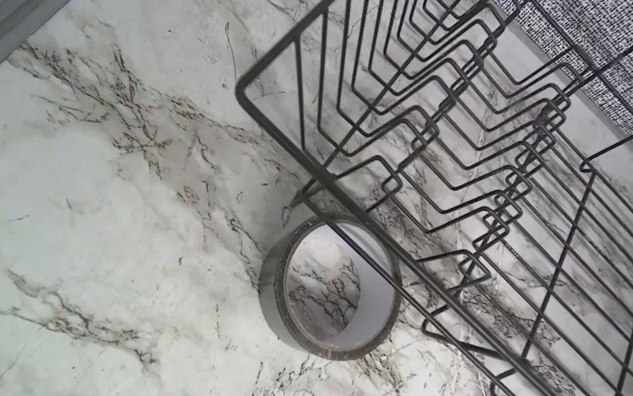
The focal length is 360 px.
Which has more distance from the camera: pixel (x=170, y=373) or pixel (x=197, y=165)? pixel (x=197, y=165)
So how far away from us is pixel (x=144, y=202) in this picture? approximately 25.1 cm
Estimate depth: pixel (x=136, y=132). approximately 26.2 cm
